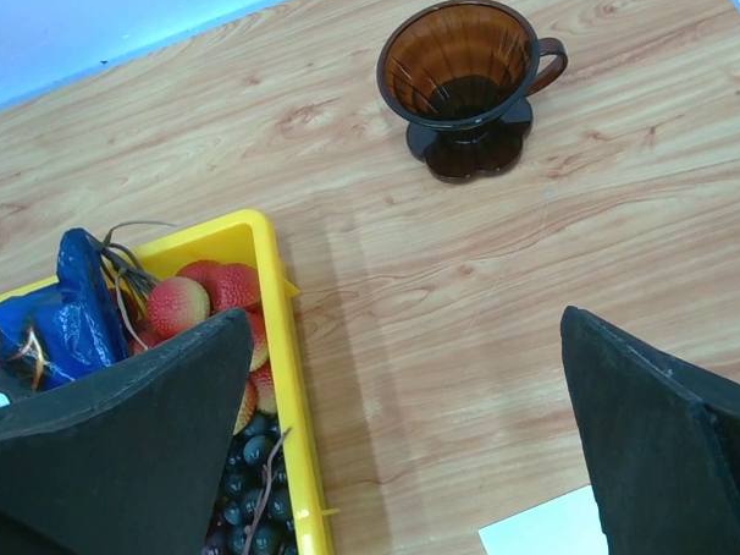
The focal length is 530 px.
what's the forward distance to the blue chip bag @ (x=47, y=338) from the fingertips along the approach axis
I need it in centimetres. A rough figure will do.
8 cm along the approach axis.
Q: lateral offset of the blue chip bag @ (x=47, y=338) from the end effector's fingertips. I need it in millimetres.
Estimate: 212 mm left.
